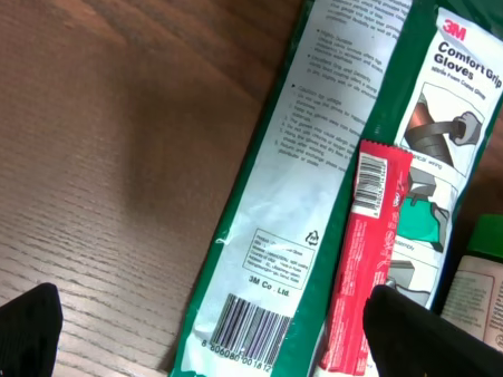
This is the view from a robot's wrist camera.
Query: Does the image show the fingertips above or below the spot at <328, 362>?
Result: above
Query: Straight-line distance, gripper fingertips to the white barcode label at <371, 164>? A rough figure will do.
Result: 0.14m
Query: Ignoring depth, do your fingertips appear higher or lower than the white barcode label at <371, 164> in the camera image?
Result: lower
